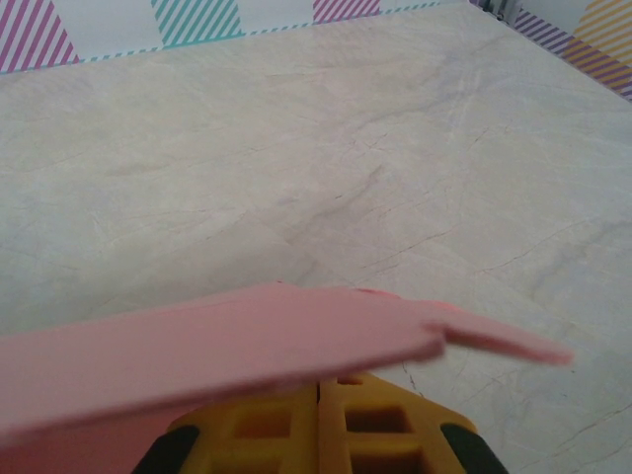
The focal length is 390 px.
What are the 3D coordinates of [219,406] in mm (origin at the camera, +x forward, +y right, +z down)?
(70, -17, 30)

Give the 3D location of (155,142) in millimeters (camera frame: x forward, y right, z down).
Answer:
(297, -120, -74)

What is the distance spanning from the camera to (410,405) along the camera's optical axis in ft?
0.225

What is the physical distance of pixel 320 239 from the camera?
0.236 m

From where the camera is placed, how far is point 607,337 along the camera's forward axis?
0.636 feet

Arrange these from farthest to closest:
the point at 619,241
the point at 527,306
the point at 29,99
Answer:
the point at 29,99 > the point at 619,241 > the point at 527,306

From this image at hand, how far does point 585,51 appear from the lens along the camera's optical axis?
1.426 ft

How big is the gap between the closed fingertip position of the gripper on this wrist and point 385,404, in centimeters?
2.6

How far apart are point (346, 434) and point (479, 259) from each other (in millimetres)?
190

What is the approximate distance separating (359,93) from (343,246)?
17.2 centimetres

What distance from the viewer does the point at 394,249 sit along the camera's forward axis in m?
0.230

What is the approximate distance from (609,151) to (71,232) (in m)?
0.381

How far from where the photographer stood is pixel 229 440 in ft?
0.198

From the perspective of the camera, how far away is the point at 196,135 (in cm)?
30.3

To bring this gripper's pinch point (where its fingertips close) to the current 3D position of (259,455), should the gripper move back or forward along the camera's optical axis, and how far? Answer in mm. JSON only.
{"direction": "back", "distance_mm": 34}

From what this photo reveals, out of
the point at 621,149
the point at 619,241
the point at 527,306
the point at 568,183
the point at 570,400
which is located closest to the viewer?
the point at 570,400

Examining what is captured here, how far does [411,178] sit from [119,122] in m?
0.236

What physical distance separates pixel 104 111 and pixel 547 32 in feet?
1.667

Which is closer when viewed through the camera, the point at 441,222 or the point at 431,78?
the point at 441,222

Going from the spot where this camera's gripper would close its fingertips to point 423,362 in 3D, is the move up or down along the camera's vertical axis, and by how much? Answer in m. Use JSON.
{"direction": "down", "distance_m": 0.025}

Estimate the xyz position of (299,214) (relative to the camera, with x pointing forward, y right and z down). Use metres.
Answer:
(0.248, -0.007, -0.015)

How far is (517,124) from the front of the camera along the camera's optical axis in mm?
310

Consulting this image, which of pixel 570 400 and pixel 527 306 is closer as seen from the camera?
pixel 570 400

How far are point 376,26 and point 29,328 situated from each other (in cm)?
42.5

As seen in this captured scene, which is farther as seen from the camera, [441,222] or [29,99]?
[29,99]

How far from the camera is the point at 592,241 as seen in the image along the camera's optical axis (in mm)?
233

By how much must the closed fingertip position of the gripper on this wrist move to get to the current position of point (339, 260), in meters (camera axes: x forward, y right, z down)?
(0.133, 0.015, -0.022)
